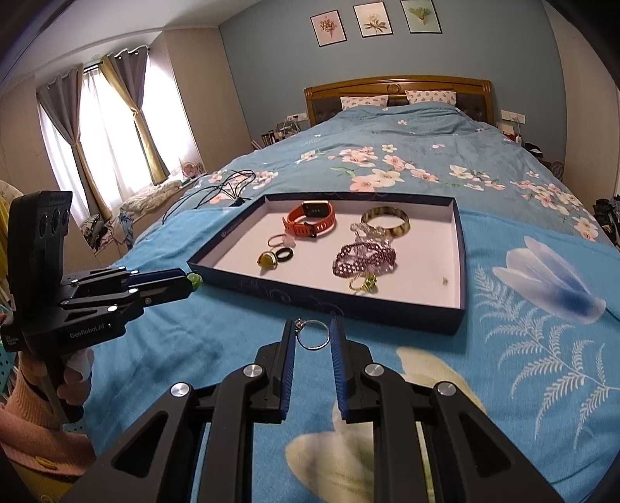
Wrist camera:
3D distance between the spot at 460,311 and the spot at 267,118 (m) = 2.95
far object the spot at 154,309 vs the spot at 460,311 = spot at 154,309
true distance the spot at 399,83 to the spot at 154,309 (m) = 2.28
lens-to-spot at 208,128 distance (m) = 2.12
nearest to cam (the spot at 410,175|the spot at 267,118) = spot at 410,175
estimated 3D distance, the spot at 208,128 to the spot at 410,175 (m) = 2.46
